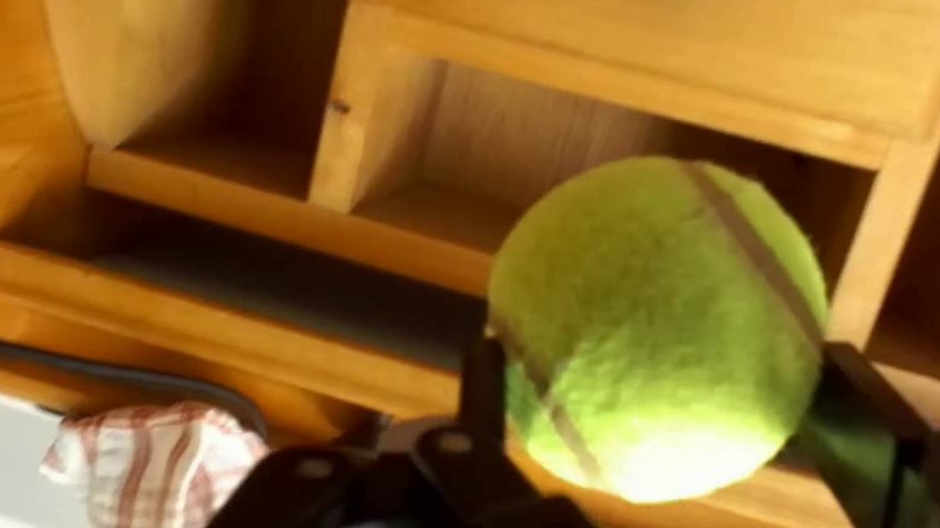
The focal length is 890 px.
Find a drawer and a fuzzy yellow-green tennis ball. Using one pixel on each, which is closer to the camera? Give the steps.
Drawer: pixel (826, 16), depth ~ 31.3 cm
Fuzzy yellow-green tennis ball: pixel (658, 305), depth ~ 14.8 cm
Compare the depths: 14.8 < 31.3
Closer to the camera: fuzzy yellow-green tennis ball
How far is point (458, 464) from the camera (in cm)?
11.8
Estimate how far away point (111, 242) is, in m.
0.408
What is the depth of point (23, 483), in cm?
65.9
